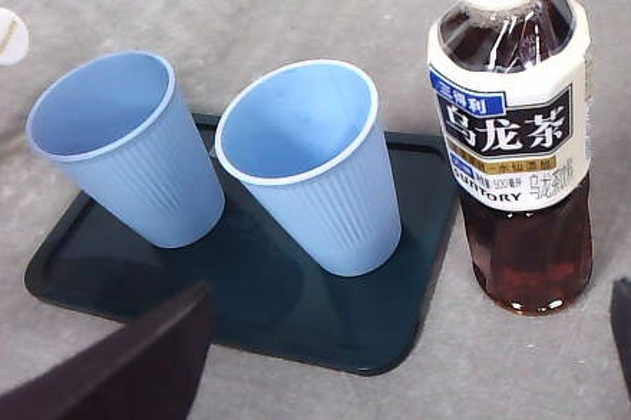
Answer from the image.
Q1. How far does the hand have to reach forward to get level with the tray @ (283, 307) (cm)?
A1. Still 20.9 centimetres.

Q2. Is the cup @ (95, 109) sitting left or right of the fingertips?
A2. Easy: left.

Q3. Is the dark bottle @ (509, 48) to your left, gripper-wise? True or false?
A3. false

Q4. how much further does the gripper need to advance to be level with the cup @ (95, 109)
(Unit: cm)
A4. 26.8 centimetres along the approach axis.

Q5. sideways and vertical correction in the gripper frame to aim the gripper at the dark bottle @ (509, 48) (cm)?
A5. It's 3.3 centimetres to the right and 2.4 centimetres up.

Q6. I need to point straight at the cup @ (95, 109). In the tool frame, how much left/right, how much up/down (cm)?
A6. In gripper coordinates, pointing the fingers straight at the cup @ (95, 109) calls for a shift of 19.0 centimetres to the left and 4.8 centimetres down.

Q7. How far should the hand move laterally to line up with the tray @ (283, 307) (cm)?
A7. 7.4 centimetres to the left, roughly.

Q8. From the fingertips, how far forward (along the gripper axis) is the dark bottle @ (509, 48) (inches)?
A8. Approximately 4.4 inches.

